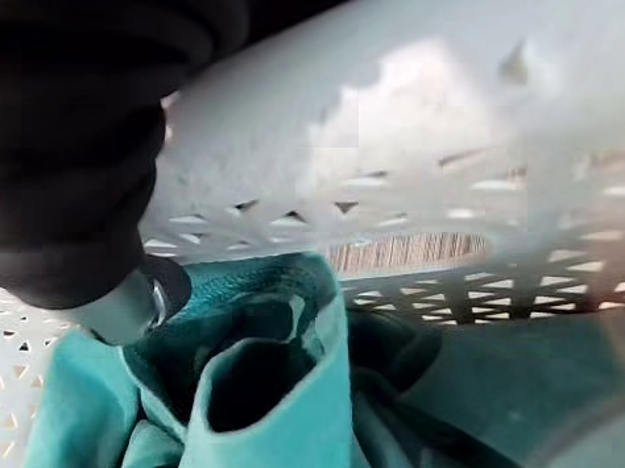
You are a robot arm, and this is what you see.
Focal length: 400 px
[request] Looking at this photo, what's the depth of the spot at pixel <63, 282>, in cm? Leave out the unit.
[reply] 7.3
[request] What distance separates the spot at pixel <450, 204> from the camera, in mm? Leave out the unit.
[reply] 78
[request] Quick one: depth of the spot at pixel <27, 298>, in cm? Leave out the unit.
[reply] 7.6
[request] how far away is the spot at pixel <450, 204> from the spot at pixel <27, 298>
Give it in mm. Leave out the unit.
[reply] 86
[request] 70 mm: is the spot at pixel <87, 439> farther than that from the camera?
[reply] yes
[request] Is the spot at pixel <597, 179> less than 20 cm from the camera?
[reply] yes
